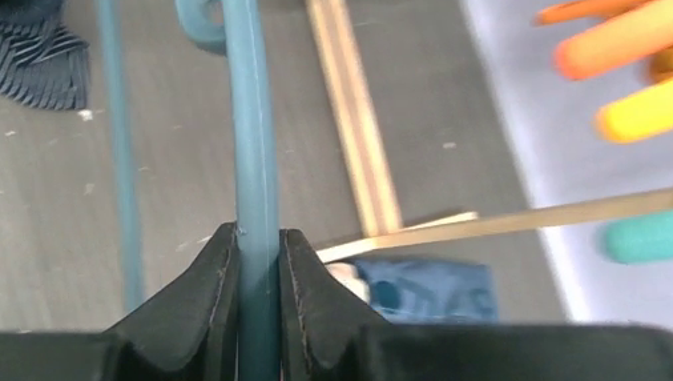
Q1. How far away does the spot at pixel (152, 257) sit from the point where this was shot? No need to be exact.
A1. 49 cm

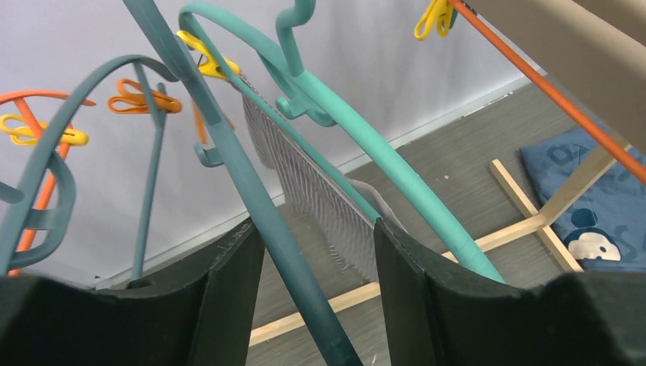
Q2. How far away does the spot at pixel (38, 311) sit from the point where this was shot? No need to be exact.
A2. 3 cm

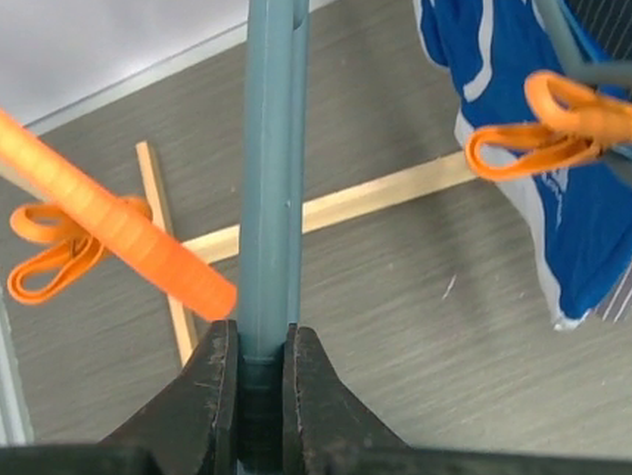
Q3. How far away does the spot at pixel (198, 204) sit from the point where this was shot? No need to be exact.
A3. 65 cm

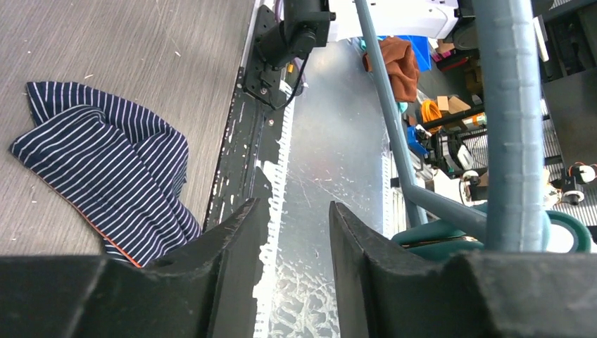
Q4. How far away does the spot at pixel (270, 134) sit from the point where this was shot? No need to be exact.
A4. 52 cm

